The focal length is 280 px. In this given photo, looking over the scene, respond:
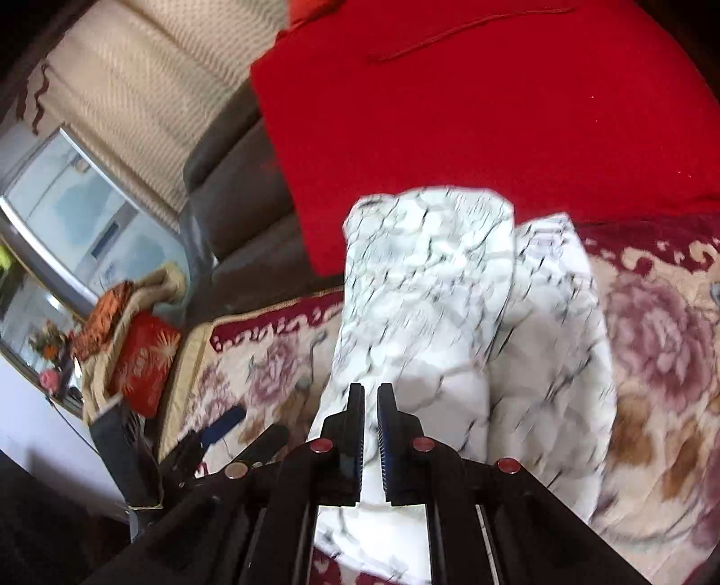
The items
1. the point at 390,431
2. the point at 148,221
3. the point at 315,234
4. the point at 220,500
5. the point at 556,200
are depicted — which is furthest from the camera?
the point at 148,221

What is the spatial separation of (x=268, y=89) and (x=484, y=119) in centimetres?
36.1

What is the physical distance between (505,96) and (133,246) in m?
1.409

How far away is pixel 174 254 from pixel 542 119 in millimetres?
1421

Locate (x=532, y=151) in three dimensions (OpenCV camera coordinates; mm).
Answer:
(195, -190, 238)

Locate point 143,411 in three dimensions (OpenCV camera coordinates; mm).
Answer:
(-654, 287, 577)

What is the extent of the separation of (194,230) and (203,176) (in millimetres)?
250

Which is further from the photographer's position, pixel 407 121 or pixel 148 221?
pixel 148 221

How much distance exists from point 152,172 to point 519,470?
1374 mm

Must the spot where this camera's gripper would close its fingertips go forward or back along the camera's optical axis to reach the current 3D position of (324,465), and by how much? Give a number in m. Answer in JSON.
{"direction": "back", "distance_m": 0.059}

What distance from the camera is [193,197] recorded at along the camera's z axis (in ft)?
2.244

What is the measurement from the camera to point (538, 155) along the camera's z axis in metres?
0.236

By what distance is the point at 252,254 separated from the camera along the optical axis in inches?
26.16

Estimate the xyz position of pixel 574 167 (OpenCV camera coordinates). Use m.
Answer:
(0.247, -0.173, 0.221)

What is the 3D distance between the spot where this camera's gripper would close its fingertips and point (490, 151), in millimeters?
303

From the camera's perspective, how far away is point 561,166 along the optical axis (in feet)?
0.750

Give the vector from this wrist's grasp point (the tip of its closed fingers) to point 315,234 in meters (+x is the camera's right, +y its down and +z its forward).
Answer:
(-0.077, -0.157, 0.272)

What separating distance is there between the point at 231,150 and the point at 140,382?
0.691 meters

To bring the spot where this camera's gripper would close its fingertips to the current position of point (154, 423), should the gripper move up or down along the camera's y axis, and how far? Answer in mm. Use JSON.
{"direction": "down", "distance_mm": 291}

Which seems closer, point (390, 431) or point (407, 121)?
point (390, 431)

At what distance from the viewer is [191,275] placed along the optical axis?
0.894 metres

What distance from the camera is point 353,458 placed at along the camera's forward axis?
7.5 cm

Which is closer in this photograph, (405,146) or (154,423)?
(405,146)

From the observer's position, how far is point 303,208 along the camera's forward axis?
1.291 feet

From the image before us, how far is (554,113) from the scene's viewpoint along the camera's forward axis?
0.197 metres

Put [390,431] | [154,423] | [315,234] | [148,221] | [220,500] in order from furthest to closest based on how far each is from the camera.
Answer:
[148,221] > [154,423] > [315,234] > [390,431] > [220,500]

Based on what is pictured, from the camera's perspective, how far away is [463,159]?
281 millimetres
